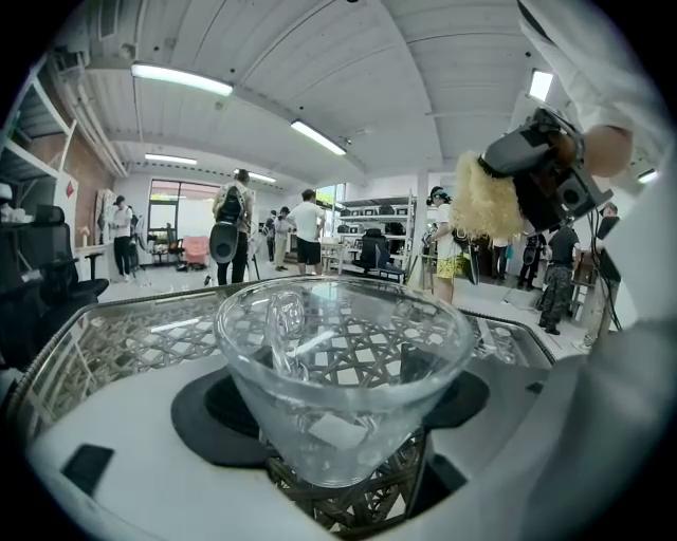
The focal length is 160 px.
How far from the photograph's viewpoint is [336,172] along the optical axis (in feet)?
13.303

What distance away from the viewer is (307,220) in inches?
96.51

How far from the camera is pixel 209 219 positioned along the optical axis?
412.9cm

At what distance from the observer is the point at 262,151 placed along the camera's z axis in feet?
9.546

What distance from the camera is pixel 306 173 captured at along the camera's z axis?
420.9 cm

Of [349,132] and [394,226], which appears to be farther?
[394,226]

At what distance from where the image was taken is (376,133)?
2.334m

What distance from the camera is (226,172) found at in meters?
3.893

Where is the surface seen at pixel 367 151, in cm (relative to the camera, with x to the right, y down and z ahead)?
(62.1, -257.5, 298.1)

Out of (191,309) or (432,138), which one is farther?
(432,138)

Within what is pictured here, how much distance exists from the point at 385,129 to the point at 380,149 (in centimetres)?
67.0

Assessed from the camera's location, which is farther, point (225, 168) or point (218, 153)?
point (225, 168)

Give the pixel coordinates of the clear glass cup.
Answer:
(344, 365)

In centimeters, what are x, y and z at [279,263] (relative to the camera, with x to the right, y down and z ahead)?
(-150.0, -15.1, 389.6)

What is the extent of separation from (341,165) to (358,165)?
46.0 cm

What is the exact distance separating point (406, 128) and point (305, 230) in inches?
97.44

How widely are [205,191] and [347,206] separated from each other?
4405 mm

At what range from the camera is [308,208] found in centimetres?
242.2
